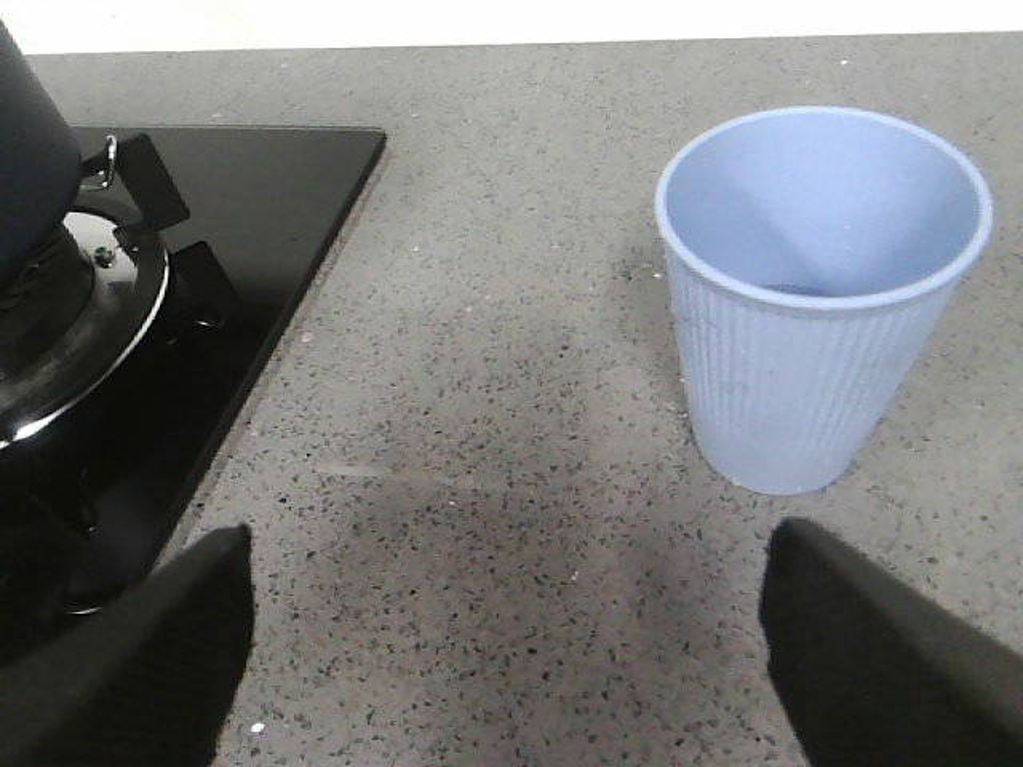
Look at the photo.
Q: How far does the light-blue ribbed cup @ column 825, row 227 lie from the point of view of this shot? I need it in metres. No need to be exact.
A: Somewhere near 0.25 m.
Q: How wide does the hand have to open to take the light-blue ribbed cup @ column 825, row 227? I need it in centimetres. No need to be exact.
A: About 8 cm, judging by the image.
